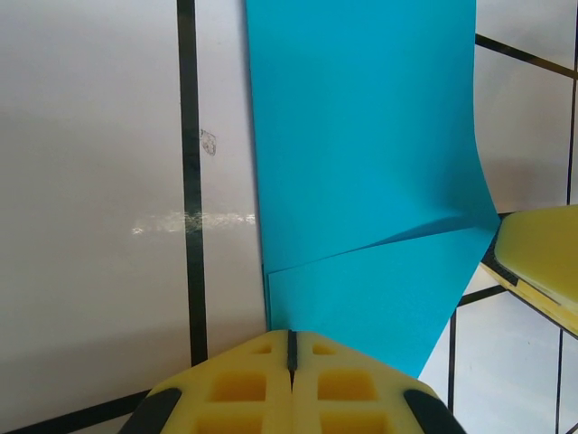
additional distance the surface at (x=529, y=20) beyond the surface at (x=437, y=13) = 33 millimetres
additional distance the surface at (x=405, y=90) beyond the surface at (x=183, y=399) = 53 millimetres
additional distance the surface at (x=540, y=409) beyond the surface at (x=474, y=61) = 50 millimetres
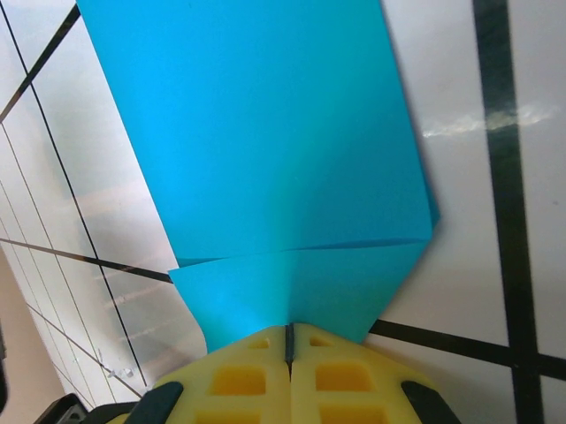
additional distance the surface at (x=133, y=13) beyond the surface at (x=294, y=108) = 25 millimetres
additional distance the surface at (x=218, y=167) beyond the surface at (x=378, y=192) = 29 millimetres
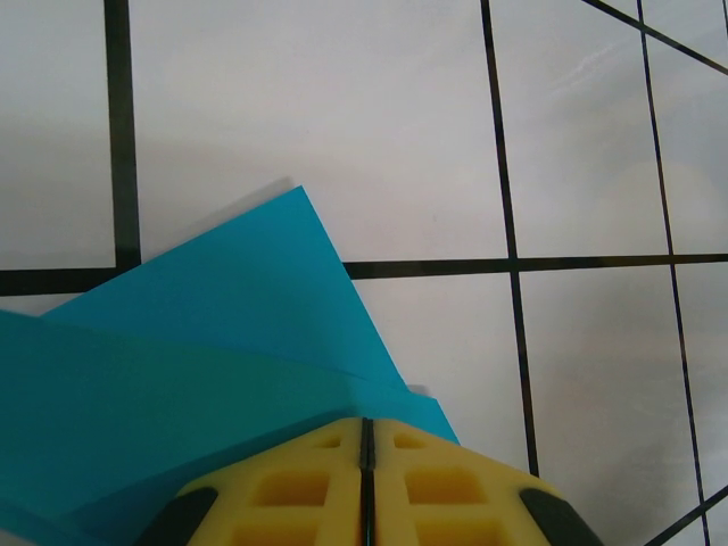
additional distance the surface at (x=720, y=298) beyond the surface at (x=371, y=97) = 98 millimetres
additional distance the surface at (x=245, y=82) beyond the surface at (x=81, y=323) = 22 millimetres
